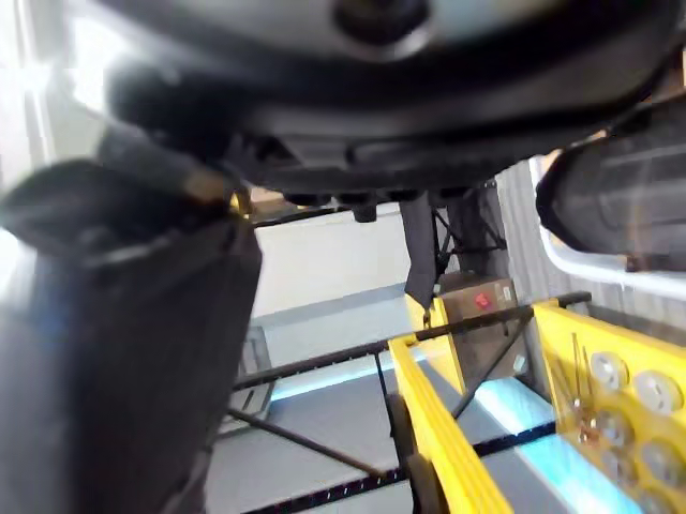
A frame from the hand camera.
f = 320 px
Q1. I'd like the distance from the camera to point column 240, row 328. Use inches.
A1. Estimated at 2.5 in.

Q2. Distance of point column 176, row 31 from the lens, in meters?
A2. About 0.041 m from the camera.

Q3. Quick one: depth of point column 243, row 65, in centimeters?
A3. Looks like 4.4 cm.

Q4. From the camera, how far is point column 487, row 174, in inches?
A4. That's 2.8 in.

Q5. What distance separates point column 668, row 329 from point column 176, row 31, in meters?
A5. About 1.001 m.

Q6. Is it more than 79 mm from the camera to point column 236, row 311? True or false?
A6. False

